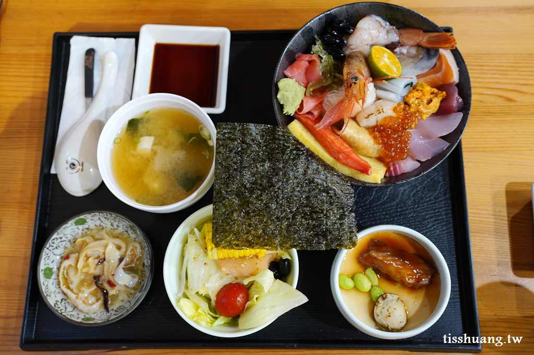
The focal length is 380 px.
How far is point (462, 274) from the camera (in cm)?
35.3
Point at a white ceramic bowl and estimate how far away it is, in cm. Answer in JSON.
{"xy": [176, 279], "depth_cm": 32.7}
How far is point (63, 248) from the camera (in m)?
0.34
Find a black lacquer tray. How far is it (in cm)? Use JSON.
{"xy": [295, 325], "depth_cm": 34.1}
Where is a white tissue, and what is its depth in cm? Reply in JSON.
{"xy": [79, 78], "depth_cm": 39.4}
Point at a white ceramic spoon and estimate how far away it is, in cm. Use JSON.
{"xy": [86, 137], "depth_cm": 36.6}
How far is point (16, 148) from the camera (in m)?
0.40
